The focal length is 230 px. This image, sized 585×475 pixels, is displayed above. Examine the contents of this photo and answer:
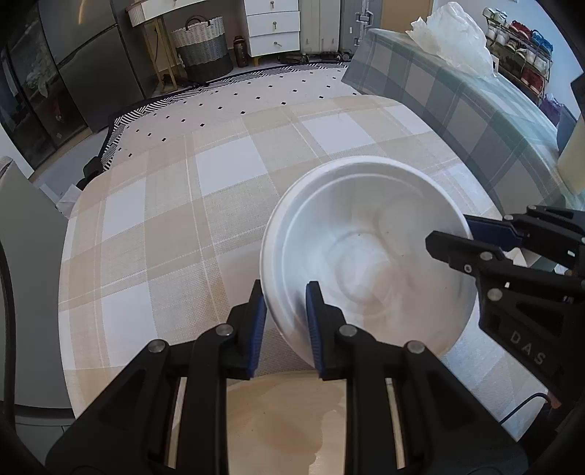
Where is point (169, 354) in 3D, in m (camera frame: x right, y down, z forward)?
(-0.042, 0.046, 0.063)

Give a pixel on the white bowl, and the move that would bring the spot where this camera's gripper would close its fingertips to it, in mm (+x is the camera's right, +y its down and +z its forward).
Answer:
[366, 252], offset (65, -13, 44)

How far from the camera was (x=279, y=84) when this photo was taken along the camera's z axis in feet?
4.241

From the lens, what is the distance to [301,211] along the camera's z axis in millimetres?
151

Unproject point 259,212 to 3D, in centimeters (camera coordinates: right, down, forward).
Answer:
(-3.2, -1.5, 25.3)

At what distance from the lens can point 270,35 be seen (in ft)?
4.011

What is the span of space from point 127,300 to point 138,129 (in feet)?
4.761

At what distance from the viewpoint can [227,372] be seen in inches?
2.49

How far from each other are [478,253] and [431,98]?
48.0 centimetres

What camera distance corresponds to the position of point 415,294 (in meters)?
0.146

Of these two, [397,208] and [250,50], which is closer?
[397,208]

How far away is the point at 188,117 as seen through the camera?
115.5cm

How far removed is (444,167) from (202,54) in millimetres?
1761

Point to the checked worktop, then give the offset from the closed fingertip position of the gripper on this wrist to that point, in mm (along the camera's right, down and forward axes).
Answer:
(165, 219), offset (-156, -43, 126)

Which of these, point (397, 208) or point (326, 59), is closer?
point (397, 208)

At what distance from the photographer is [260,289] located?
4.40 inches

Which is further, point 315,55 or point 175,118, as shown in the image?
point 315,55

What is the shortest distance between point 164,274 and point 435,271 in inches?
10.37

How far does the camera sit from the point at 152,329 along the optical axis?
189 millimetres
